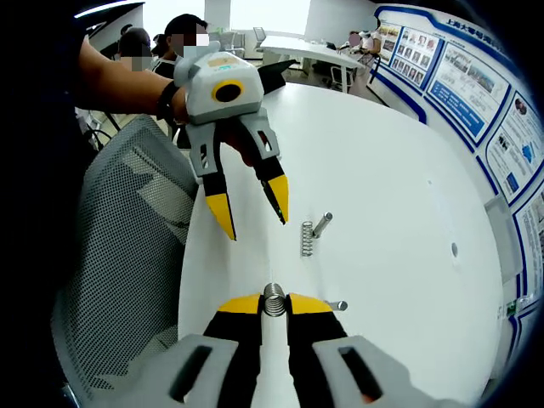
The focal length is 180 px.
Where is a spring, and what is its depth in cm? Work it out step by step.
Location: (307, 235)
Edges: (307, 221), (307, 256)
Size in pixels = 256 - 221 = 35 px
Physical size ≈ 5.3 cm
Depth = focal length · physical size / size in pixels = 180 · 5.3 / 35 = 27.3 cm
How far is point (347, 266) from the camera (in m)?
0.245
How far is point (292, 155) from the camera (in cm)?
35.2
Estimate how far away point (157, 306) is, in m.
0.188
